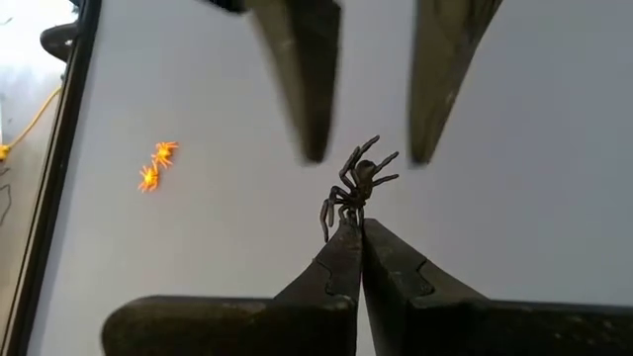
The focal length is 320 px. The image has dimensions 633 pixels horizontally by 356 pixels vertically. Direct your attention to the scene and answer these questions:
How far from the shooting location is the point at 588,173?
18.4 cm

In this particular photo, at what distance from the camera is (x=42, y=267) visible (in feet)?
1.226

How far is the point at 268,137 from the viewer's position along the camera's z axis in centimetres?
28.8

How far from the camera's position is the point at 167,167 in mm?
334

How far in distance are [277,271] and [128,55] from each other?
365mm

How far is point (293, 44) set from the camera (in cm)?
9.9

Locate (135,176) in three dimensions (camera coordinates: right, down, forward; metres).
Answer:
(-0.205, -0.005, 0.353)

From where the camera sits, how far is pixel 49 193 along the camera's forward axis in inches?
15.77

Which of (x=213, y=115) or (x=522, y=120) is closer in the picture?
(x=522, y=120)

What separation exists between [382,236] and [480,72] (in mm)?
190

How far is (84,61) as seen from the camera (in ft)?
1.496

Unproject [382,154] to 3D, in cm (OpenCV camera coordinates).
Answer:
(4.7, -2.0, 24.0)

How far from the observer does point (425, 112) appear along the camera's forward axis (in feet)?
0.282

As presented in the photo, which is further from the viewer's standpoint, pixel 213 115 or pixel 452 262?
pixel 213 115

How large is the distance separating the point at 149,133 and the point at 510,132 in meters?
0.352

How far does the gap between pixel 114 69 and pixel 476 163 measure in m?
0.457

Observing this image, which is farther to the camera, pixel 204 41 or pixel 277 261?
pixel 204 41
